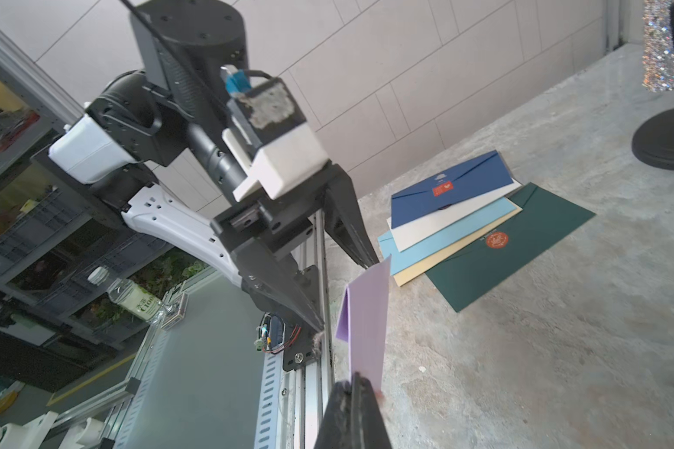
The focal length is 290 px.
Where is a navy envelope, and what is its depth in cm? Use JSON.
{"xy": [481, 175], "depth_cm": 54.3}
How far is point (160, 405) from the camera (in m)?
0.599
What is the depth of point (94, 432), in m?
0.637
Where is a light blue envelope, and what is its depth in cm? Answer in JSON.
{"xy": [406, 258], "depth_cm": 51.7}
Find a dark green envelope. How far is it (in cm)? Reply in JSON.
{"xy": [481, 265], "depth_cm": 43.2}
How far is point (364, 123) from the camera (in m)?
0.696
